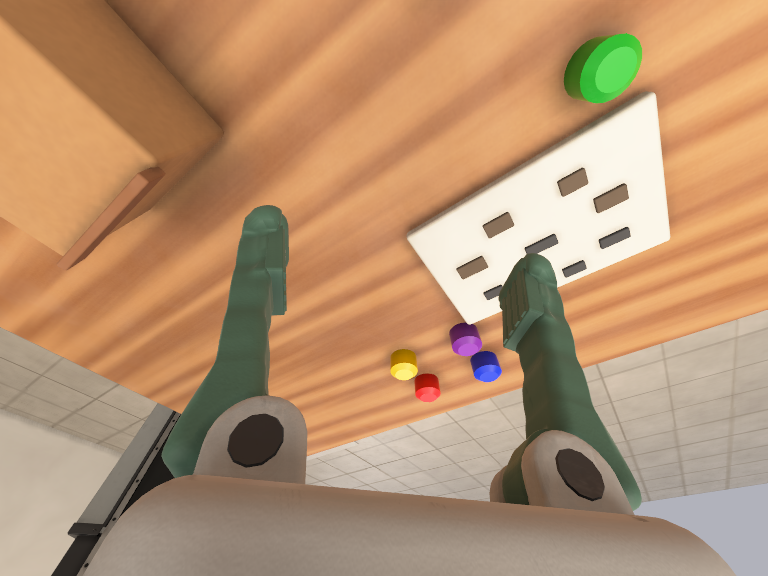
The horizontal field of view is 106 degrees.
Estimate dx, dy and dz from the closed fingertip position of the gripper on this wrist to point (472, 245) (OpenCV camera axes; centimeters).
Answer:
(5.8, -1.7, 8.1)

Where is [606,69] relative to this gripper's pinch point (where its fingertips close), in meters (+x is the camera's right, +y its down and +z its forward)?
(0.100, -0.092, 0.007)

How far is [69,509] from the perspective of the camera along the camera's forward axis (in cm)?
200.3

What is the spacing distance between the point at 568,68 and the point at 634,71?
0.030m

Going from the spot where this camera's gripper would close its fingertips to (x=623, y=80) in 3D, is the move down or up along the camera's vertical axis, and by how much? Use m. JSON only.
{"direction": "up", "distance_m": 0.089}

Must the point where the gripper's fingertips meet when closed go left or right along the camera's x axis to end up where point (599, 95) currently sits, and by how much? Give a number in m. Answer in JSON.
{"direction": "right", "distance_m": 0.103}

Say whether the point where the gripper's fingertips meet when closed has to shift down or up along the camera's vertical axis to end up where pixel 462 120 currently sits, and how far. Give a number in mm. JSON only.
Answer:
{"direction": "up", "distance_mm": 86}

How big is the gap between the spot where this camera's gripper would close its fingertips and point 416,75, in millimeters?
108

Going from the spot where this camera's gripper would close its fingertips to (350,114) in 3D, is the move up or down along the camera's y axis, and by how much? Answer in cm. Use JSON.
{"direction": "up", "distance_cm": 9.0}

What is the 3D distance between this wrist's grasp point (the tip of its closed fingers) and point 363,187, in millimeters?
89

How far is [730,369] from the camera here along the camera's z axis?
1.573m

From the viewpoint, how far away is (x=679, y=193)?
20.0 cm

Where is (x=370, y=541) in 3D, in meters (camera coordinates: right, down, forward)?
(-0.002, 0.031, 0.035)

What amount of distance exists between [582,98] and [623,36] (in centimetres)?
2.6

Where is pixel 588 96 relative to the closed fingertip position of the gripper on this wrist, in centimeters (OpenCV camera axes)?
(9.8, -8.5, 1.6)

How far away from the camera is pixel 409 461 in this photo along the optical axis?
2.359 meters

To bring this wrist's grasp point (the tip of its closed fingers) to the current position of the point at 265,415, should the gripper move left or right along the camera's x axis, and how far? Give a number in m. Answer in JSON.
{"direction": "left", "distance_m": 0.031}

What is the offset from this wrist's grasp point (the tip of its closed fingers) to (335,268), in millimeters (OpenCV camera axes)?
(-49, -2, 108)

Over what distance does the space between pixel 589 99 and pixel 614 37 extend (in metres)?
0.025

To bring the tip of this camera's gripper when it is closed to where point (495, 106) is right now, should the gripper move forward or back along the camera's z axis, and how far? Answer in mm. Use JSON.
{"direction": "forward", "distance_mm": 36}
